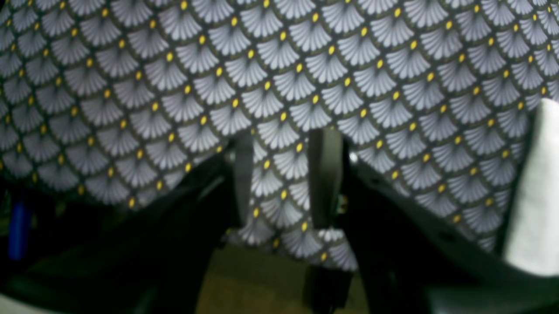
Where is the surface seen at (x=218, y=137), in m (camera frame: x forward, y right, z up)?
(0.186, -0.052, 0.017)

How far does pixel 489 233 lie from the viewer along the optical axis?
18.6cm

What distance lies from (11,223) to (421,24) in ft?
1.409

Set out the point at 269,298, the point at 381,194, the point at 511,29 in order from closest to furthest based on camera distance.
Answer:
the point at 381,194, the point at 511,29, the point at 269,298

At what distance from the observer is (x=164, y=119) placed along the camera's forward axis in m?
0.185

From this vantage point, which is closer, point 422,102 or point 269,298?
point 422,102

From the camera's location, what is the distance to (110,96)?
18.4 cm

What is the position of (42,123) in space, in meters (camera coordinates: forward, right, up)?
(0.186, -0.193, 0.028)

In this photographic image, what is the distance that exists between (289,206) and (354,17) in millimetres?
154

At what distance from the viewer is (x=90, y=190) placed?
186 mm

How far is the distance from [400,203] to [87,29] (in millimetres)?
247

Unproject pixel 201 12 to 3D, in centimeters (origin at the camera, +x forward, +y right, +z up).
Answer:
(18.1, -6.3, 11.3)

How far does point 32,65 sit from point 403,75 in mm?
291

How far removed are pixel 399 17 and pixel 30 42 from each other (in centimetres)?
28.9

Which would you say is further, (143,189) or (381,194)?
(143,189)

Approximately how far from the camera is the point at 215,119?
18.6cm

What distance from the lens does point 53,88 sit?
184 millimetres

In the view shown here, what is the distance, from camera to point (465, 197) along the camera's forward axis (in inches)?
7.26

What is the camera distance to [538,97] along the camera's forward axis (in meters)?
0.183

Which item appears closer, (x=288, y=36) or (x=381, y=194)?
(x=381, y=194)

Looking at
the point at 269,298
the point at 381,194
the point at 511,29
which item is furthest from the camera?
the point at 269,298

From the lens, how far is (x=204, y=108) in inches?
7.30

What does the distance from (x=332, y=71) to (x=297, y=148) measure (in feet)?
0.214
